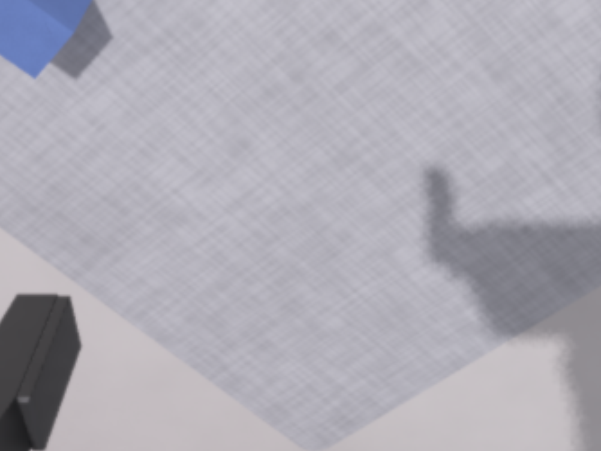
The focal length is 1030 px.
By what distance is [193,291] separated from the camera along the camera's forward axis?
53.5cm

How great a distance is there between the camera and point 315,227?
504 millimetres

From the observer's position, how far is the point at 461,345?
0.546 metres

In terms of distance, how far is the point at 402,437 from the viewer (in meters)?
0.593

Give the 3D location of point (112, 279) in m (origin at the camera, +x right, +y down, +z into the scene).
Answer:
(-0.095, 0.027, 0.533)

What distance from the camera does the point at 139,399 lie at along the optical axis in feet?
1.924

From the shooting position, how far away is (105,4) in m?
0.439

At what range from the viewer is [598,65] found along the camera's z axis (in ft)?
1.441

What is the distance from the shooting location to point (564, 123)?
0.458 meters

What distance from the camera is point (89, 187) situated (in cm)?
49.9
